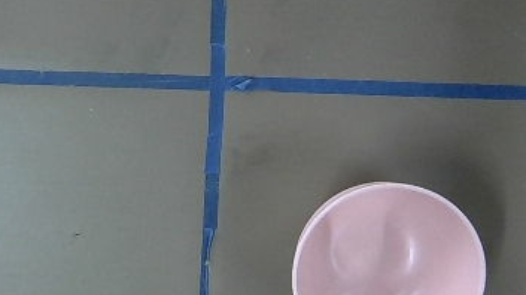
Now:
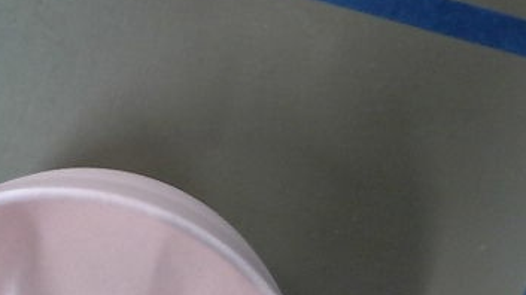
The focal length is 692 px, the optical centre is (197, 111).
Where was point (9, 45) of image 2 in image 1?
[307, 145]
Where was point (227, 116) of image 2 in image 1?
[404, 153]
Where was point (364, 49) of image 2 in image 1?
[454, 111]
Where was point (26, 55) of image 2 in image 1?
[315, 148]
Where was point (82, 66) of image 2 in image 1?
[339, 146]
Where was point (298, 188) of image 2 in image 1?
[441, 176]
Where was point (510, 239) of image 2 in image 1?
out of view
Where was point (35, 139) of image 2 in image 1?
[324, 183]
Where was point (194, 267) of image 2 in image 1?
[406, 222]
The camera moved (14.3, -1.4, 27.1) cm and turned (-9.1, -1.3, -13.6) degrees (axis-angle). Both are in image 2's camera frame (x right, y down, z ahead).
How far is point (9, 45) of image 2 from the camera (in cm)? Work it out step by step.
In image 1: (307, 145)
Lens distortion: small
With the camera's turn undone = (307, 145) rotated by (9.1, 1.3, 13.6) degrees = (325, 63)
Shift in x = 325 - 9 = 316 px
Pixels from centre = 325 - 197 = 128 px
Depth = (focal length * move right - pixels from centre * move ahead) / shift = (692 * 14.3 - 128 * 27.1) / 316 = (9895.6 - 3468.8) / 316 = 6426.8 / 316 = 20.3 cm
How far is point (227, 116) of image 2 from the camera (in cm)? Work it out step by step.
In image 1: (404, 153)
Lens distortion: small
With the camera's turn undone = (404, 153) rotated by (9.1, 1.3, 13.6) degrees = (418, 94)
Shift in x = 418 - 227 = 191 px
Pixels from centre = 418 - 197 = 221 px
Depth = (focal length * move right - pixels from centre * move ahead) / shift = (692 * 14.3 - 221 * 27.1) / 191 = (9895.6 - 5989.1) / 191 = 3906.5 / 191 = 20.5 cm
